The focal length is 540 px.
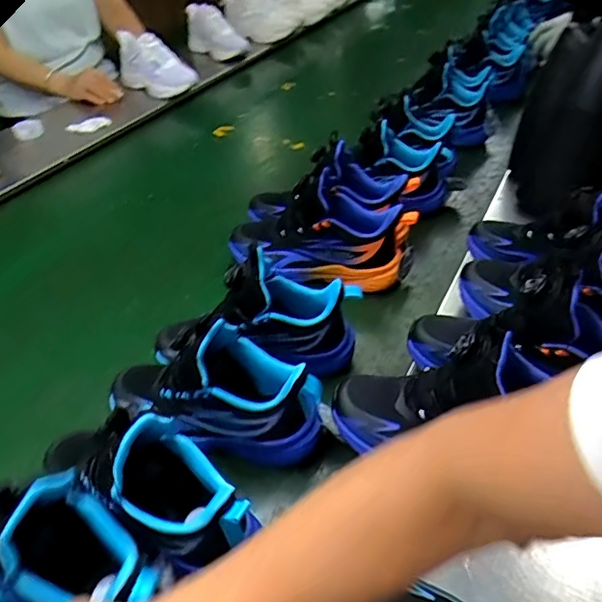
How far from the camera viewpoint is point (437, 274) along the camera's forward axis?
76.0cm

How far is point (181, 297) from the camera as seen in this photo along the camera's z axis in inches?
30.92

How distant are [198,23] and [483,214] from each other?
1.05 metres

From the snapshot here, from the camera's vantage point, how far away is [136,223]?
98.5 cm

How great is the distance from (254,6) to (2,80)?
2.560ft

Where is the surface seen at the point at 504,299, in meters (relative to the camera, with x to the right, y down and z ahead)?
(0.235, -0.002, 0.629)

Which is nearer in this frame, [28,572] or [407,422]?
[28,572]

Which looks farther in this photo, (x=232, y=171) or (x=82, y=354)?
(x=232, y=171)

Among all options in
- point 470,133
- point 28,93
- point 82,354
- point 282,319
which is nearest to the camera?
point 282,319

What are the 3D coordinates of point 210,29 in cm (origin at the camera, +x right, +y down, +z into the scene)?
(-25.2, -75.9, 151.5)

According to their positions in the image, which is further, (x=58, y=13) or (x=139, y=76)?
(x=58, y=13)

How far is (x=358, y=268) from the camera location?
738 millimetres

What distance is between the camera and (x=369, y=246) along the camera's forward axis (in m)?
0.70

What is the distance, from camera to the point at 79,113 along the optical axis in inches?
52.28

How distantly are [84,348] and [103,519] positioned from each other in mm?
394

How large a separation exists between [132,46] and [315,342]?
1.06 meters

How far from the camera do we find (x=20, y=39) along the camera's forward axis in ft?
4.79

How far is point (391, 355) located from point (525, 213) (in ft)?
1.15

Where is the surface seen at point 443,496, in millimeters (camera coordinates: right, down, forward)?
(70, 95, 265)

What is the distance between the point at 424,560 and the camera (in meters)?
0.27

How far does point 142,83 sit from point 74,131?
23.1 cm

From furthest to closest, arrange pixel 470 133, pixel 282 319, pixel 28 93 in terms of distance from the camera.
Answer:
1. pixel 28 93
2. pixel 470 133
3. pixel 282 319

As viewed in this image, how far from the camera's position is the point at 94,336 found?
0.79 meters
